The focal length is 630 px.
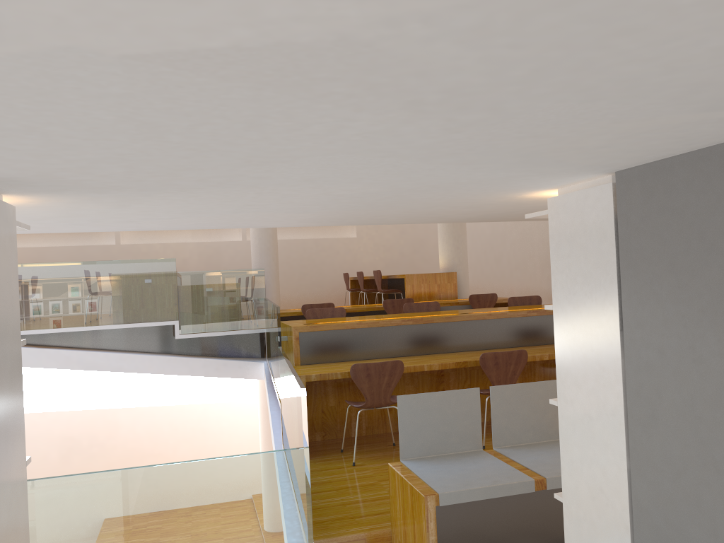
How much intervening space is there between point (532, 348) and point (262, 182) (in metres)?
4.18

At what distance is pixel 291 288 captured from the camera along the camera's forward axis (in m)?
11.8

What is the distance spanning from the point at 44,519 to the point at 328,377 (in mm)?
2181

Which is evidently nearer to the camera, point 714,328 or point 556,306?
point 714,328

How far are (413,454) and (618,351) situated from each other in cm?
163

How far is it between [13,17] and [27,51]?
0.31ft

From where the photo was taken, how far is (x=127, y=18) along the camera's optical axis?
2.04 ft

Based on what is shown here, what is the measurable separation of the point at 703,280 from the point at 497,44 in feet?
3.44

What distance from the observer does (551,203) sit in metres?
2.13

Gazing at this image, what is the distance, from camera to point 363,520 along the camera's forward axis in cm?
331

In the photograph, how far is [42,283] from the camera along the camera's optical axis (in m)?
7.21

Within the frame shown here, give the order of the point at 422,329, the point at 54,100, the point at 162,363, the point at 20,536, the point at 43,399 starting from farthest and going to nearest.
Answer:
the point at 43,399 → the point at 162,363 → the point at 422,329 → the point at 20,536 → the point at 54,100

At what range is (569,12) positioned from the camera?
660 mm

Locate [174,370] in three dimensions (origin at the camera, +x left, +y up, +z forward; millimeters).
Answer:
(2281, -1203, 7647)

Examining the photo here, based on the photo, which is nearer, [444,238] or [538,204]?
[538,204]

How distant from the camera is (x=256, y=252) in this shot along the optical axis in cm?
986

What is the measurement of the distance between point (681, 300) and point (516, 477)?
1537 mm

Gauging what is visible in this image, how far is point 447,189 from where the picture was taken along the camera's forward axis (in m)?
2.00

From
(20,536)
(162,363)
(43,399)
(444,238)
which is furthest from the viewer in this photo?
(43,399)

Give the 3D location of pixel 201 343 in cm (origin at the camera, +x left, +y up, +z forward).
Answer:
(206, -93, 802)

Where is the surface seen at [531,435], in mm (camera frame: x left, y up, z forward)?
(-914, -884, 3386)

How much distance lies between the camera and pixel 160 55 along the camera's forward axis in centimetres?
73

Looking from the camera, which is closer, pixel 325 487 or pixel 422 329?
pixel 325 487
